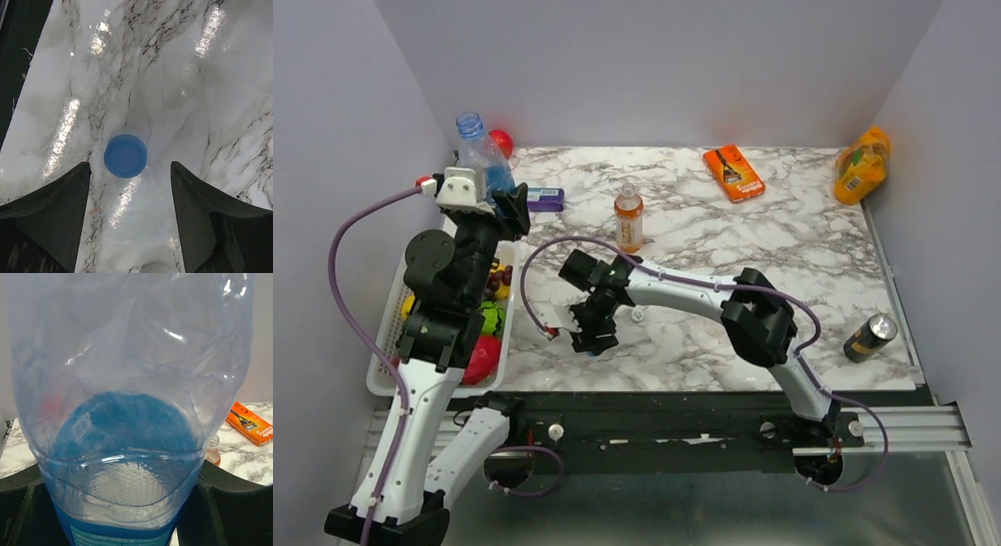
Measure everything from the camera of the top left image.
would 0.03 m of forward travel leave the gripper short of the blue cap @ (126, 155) No.
